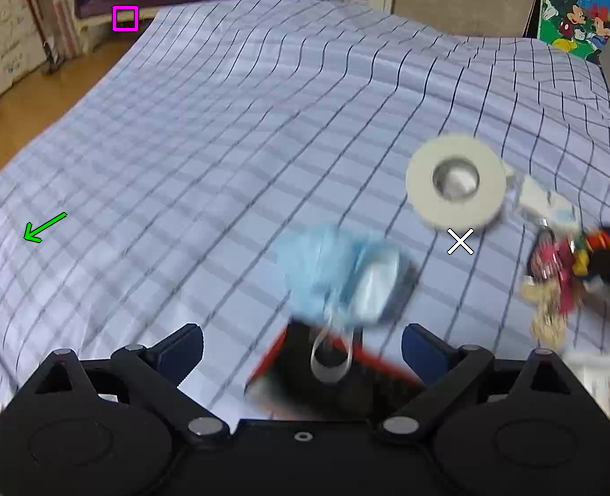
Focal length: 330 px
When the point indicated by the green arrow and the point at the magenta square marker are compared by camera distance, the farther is the point at the magenta square marker.
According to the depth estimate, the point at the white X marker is 0.26 m from the camera.
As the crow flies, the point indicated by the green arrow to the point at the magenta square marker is 1.62 m.
